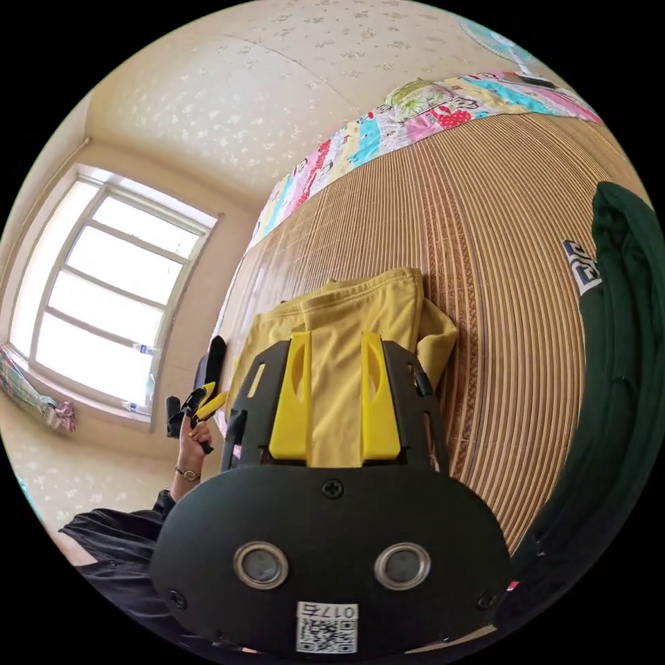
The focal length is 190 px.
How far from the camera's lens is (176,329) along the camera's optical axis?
119.5 cm

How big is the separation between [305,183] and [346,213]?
22.99 inches

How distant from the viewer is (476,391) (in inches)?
6.47

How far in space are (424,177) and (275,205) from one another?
1034mm

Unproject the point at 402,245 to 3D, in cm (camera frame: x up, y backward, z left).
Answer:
(15.1, -28.4, -11.2)

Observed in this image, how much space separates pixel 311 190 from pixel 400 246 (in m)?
0.627

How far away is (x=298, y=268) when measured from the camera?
1.626 ft

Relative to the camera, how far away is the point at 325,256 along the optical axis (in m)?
0.423

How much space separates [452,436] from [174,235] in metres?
2.207

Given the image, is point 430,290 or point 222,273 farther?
point 222,273

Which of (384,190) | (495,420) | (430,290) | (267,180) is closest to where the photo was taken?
(495,420)

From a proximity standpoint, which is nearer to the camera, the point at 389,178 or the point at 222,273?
the point at 389,178

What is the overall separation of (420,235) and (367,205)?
186mm

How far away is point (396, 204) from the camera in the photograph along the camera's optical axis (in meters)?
0.321

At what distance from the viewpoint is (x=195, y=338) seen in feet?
4.252

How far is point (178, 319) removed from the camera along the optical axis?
120.3 centimetres

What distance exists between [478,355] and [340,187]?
0.605m

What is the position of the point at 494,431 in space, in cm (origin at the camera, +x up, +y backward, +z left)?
(-9.1, -13.9, -15.8)

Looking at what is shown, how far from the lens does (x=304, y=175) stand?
840 millimetres

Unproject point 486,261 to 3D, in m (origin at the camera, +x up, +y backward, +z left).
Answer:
(0.096, -0.185, -0.190)

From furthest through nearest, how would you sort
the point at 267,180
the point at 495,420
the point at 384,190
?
the point at 267,180 > the point at 384,190 > the point at 495,420

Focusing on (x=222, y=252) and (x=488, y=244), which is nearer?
(x=488, y=244)

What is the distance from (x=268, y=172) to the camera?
1.115 meters
